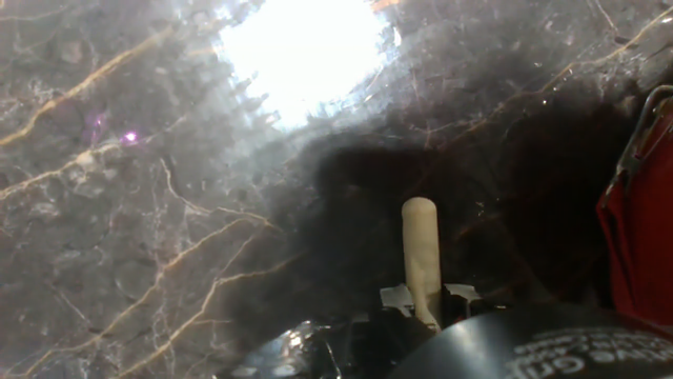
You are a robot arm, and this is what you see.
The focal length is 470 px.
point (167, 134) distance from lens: 0.198 metres
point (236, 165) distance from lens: 0.201 metres
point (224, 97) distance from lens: 0.196 metres
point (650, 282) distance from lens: 0.172 metres
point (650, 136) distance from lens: 0.176 metres
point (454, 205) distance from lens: 0.208 metres
